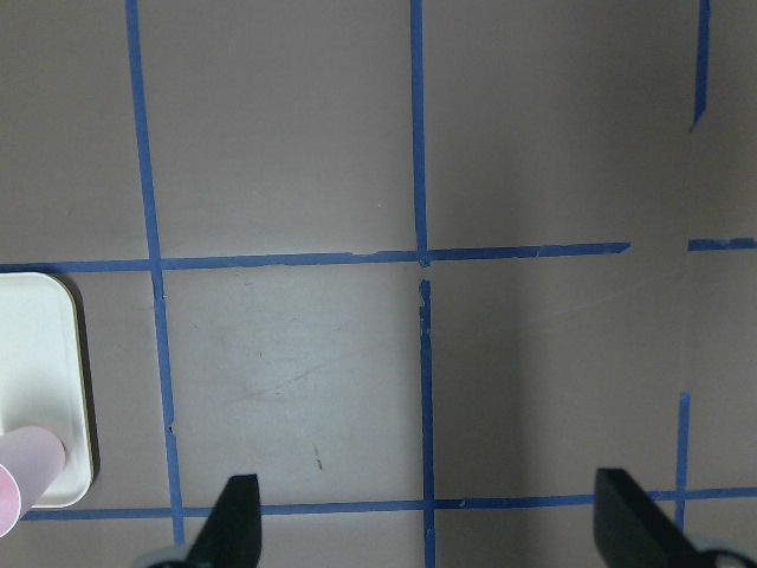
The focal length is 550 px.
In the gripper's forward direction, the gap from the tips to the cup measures 29 centimeters.
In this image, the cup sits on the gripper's left.
